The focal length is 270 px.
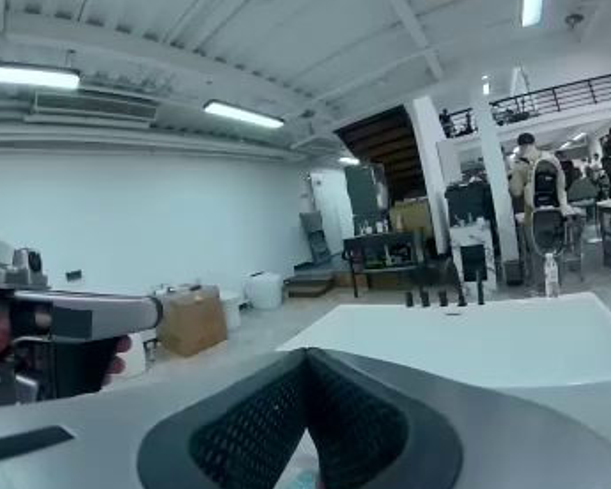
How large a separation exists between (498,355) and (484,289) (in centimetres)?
219.1

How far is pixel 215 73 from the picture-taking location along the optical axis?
215.3 cm

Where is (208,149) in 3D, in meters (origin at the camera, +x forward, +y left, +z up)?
(3.564, 1.406, 1.343)

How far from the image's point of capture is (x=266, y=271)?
452.8 cm

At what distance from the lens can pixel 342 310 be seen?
1703mm

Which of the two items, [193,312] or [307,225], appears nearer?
[193,312]

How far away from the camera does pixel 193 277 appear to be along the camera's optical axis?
11.663 ft

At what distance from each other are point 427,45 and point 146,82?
2.867 m

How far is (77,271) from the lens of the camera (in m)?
2.471

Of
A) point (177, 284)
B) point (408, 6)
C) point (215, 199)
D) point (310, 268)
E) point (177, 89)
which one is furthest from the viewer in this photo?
point (310, 268)

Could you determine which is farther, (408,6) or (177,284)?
(177,284)

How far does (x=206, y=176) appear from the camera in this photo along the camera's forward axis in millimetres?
3802

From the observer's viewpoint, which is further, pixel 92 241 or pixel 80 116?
pixel 92 241

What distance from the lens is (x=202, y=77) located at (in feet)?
6.961

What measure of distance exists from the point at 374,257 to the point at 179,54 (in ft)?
10.985

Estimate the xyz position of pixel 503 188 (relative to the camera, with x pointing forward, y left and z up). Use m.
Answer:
(2.666, -2.344, 0.622)

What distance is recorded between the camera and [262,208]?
457.9cm

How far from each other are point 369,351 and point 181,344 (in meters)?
2.251

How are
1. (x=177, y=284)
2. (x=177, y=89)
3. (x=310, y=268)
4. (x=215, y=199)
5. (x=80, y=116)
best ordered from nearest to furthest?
1. (x=80, y=116)
2. (x=177, y=89)
3. (x=177, y=284)
4. (x=215, y=199)
5. (x=310, y=268)

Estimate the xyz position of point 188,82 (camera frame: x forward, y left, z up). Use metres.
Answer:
(2.380, 1.240, 1.677)

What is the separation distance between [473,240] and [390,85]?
2.288 m

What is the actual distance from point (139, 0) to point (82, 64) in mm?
902

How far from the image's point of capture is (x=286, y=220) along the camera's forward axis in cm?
498.1
